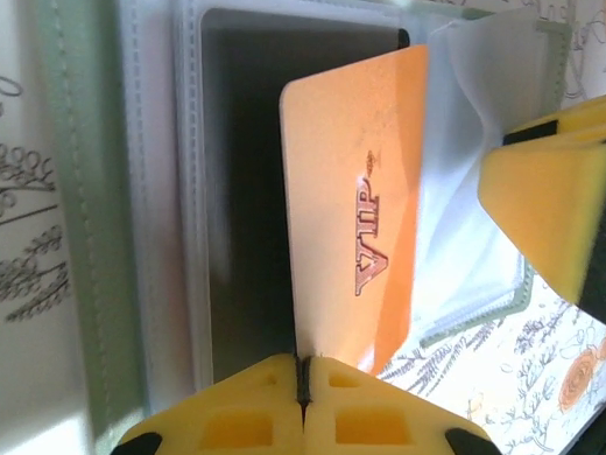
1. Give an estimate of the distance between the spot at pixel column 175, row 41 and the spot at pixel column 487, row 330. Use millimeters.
about 160 millimeters
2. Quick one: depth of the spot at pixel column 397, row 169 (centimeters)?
about 10.4 centimeters
